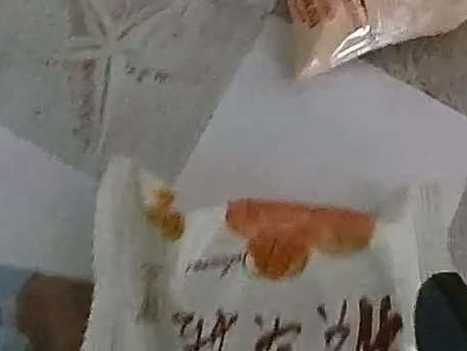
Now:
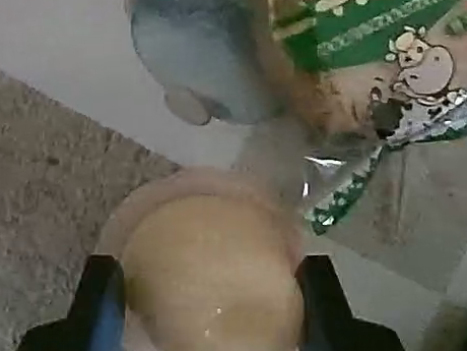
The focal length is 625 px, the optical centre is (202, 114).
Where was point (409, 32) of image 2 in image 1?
out of view
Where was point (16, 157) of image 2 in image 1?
out of view
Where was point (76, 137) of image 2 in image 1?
out of view
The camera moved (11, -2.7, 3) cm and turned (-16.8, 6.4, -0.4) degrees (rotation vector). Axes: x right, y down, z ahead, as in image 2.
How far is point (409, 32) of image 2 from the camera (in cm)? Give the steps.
In image 1: out of view, so can't triangulate
Estimated depth ≈ 11.9 cm
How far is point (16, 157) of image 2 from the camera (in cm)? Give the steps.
In image 1: out of view, so can't triangulate
Estimated depth ≈ 12.8 cm
